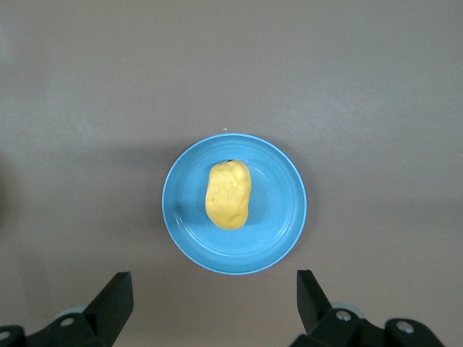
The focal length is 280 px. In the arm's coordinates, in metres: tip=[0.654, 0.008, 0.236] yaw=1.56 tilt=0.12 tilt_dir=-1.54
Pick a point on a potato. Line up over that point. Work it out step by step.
Potato: at (228, 195)
Where the gripper would land: (241, 204)
Offset right in the image ≈ -0.016 m
Offset up in the image ≈ 0.011 m
Image right, in the arm's axes = (cos(yaw), sin(yaw)) = (cos(1.56), sin(1.56)) = (0.011, 1.000)
Image up, in the arm's axes = (-sin(yaw), cos(yaw)) = (-1.000, 0.011)
Move = offset right × image right + offset up × image up = -0.016 × (0.011, 1.000) + 0.011 × (-1.000, 0.011) = (-0.011, -0.016) m
Goal = tip + move = (0.654, 0.008) + (-0.011, -0.016) = (0.643, -0.008) m
Distance to move = √((-0.011)² + (-0.016)²) = 0.019 m
Lined up before moving (within 0.02 m)? 0.019 < 0.02, so yes
